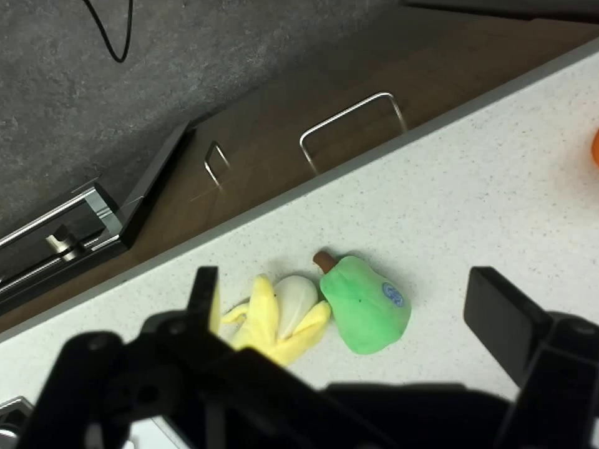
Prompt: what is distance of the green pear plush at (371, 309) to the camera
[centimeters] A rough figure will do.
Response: Roughly 38 centimeters from the viewpoint.

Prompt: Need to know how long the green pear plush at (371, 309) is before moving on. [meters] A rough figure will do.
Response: I'd put the green pear plush at (371, 309) at 0.08 meters.

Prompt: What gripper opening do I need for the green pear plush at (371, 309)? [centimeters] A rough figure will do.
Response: Something like 6 centimeters.

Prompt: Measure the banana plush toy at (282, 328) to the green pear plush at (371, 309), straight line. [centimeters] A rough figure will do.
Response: Straight line: 8 centimeters.

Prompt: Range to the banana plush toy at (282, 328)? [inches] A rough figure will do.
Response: It's 16 inches away.

